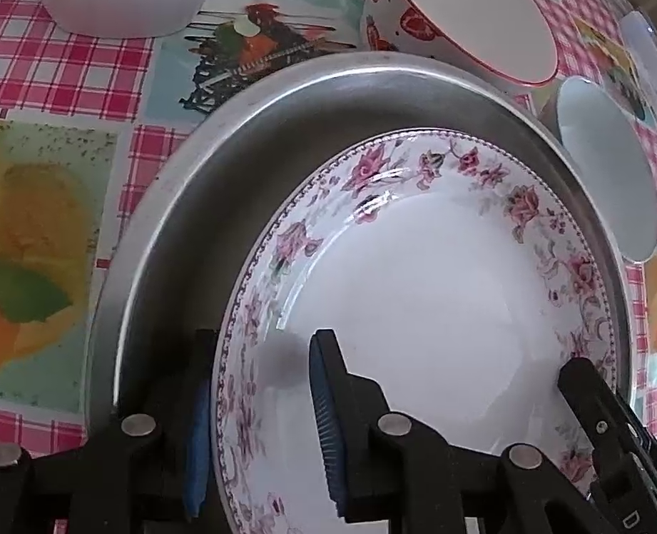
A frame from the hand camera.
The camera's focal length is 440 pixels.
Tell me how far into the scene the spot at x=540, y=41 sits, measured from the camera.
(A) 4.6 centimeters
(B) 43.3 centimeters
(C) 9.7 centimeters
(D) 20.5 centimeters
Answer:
D
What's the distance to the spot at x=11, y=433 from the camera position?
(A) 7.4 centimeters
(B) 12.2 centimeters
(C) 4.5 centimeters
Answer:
B
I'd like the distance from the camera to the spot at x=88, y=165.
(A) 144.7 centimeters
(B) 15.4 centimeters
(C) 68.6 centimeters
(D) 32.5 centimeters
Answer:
B
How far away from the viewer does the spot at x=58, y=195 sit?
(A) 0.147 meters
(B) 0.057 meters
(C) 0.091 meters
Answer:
A
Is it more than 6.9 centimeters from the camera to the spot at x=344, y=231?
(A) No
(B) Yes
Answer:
B
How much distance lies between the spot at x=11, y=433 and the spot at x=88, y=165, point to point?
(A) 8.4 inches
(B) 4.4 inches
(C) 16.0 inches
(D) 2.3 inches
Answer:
B
